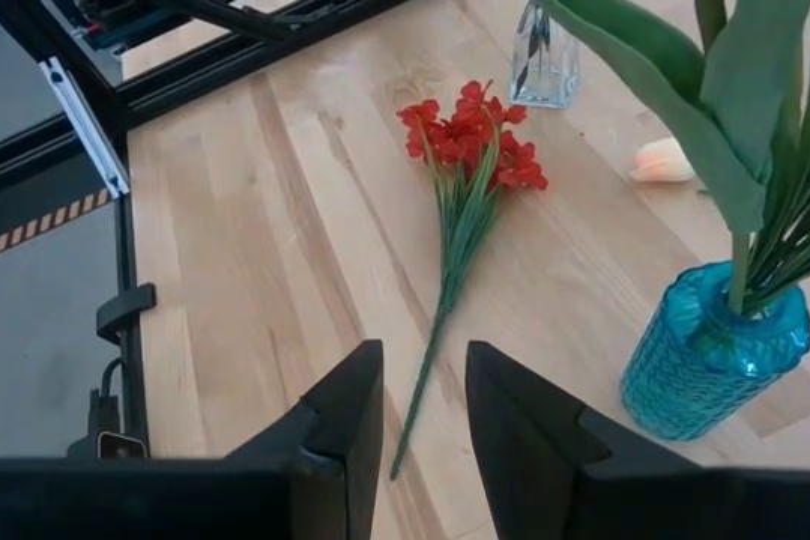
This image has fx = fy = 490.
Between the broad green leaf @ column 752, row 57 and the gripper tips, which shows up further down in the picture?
the gripper tips
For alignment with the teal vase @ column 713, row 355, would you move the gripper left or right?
right
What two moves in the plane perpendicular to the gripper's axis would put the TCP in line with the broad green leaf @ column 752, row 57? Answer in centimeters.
right 6.4, up 6.2
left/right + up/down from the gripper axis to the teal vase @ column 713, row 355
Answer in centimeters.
right 12.3, down 4.4
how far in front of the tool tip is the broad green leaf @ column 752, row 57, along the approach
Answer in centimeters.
1.2
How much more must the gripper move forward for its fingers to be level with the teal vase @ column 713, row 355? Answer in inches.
3.0
